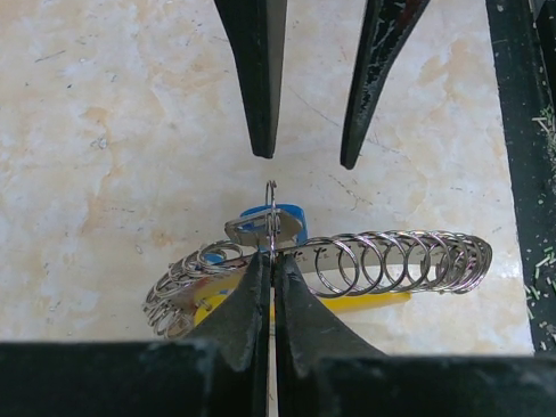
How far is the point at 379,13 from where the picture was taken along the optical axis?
0.336 feet

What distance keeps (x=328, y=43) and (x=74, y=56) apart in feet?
0.64

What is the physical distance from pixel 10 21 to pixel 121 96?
0.461 feet

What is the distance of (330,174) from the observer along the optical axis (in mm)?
278

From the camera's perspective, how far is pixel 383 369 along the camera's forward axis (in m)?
0.03

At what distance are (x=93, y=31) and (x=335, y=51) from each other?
193mm

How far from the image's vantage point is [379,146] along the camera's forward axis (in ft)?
0.93

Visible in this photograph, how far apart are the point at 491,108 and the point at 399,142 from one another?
0.217 feet

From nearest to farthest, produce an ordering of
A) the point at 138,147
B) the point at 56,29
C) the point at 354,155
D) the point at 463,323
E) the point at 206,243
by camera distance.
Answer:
the point at 354,155, the point at 463,323, the point at 206,243, the point at 138,147, the point at 56,29

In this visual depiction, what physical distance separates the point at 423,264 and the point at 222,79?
0.721ft

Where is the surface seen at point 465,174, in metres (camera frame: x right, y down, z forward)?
(0.114, -0.020, 0.271)

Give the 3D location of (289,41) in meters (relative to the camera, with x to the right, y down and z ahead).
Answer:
(0.009, -0.124, 0.330)

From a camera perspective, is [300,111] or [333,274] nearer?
[333,274]

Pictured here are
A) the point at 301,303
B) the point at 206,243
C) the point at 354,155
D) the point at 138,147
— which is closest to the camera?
the point at 301,303

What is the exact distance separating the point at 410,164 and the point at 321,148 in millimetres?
56

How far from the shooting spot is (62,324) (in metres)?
0.25

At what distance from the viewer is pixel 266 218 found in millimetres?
149

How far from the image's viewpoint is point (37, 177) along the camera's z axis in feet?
0.97

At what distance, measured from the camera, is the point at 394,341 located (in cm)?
23.3

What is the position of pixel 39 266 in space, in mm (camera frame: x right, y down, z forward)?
(-145, 35, 267)

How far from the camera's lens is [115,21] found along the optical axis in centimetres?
35.5

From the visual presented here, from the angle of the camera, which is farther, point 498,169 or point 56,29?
point 56,29

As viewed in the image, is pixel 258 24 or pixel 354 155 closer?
pixel 258 24
